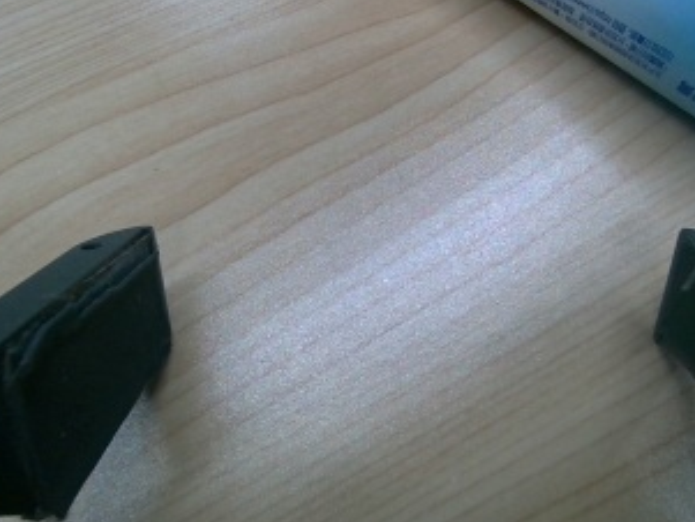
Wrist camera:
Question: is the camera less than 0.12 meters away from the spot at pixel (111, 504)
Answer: Yes.

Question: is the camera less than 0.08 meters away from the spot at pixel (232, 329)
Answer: No.

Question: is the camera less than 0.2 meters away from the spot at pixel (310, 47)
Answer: Yes.

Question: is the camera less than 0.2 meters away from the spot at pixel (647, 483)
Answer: Yes.

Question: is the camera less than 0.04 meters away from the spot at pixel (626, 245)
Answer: No.

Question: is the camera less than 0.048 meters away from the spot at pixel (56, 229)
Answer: No.

